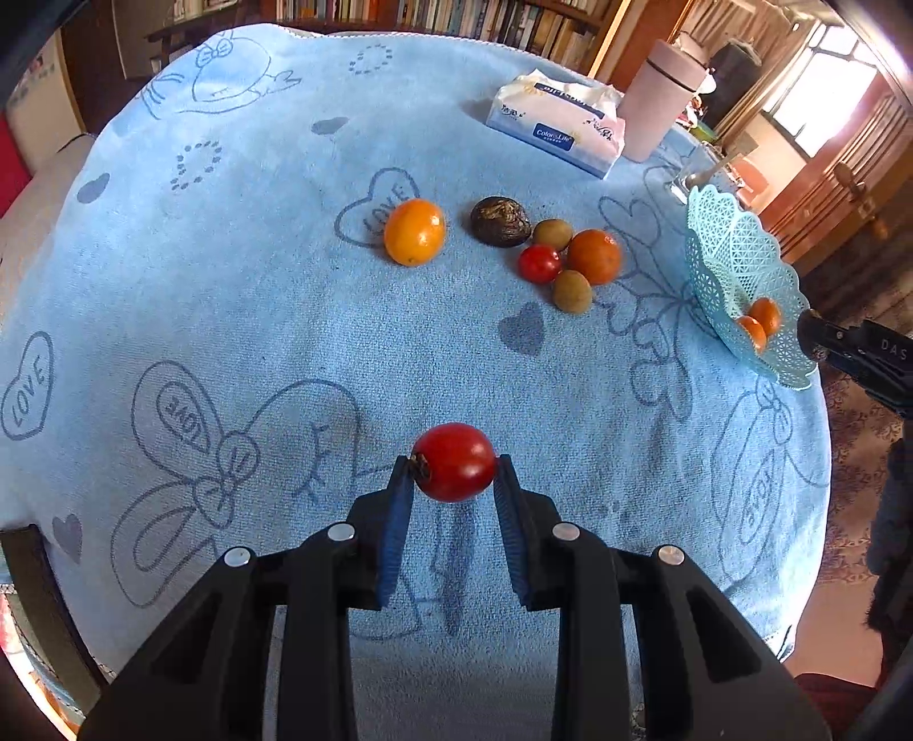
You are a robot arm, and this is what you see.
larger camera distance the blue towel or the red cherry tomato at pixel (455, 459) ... blue towel
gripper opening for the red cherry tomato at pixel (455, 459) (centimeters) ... 3
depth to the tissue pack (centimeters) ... 24
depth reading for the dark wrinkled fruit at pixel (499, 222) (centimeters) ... 21
